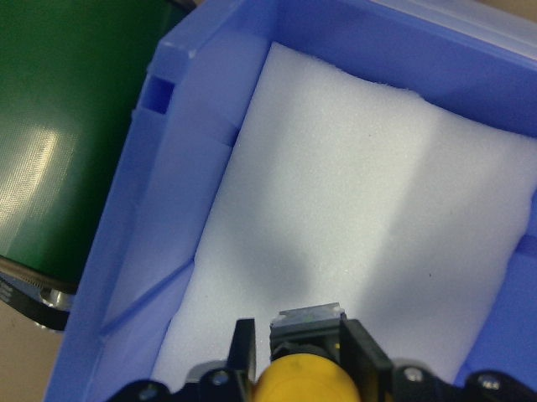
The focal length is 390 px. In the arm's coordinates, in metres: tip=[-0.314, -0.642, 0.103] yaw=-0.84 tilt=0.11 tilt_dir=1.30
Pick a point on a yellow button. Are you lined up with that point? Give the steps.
Yellow button: pixel (303, 377)
Where the gripper would land: (299, 343)
Gap right in the image: about 0.001 m
Gap up in the image: about 0.004 m
Image right, in the arm's axes = (cos(yaw), sin(yaw)) = (cos(-0.84), sin(-0.84)) = (0.667, -0.745)
Image up, in the arm's axes = (-sin(yaw), cos(yaw)) = (0.745, 0.667)
Move = gap right * image right + gap up * image up = 0.001 * (0.667, -0.745) + 0.004 * (0.745, 0.667) = (0.004, 0.002) m
Target = tip + move = (-0.314, -0.642) + (0.004, 0.002) = (-0.310, -0.640) m
Distance to move = sqrt(0.004^2 + 0.002^2) = 0.004 m
Lined up (within 0.02 m)? 0.004 < 0.02, so yes
